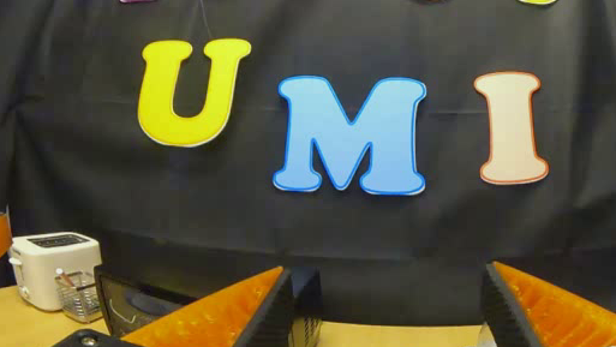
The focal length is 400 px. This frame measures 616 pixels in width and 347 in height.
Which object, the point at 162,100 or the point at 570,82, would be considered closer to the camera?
the point at 570,82

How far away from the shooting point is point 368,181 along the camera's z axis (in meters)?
0.803

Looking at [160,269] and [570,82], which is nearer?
[570,82]

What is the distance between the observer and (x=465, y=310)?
0.750m

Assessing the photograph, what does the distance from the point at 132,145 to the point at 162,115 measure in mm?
127

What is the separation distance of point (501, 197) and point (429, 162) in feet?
0.586

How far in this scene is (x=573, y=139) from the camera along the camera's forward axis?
0.710 m

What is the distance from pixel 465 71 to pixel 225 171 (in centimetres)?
60.1

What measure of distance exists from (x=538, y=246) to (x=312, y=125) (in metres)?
0.580

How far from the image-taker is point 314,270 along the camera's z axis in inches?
26.45

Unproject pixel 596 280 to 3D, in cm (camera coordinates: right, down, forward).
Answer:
(61.9, 31.2, 67.0)

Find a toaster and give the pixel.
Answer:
(54, 267)

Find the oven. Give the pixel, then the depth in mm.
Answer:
(303, 325), 581 mm

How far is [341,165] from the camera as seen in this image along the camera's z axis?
81.6 centimetres

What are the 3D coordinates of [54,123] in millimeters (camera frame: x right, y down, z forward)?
(-780, -126, 988)

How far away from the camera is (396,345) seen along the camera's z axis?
68.0 cm

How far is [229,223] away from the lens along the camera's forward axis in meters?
0.873

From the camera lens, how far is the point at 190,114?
0.907 metres

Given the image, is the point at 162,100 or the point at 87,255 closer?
the point at 87,255
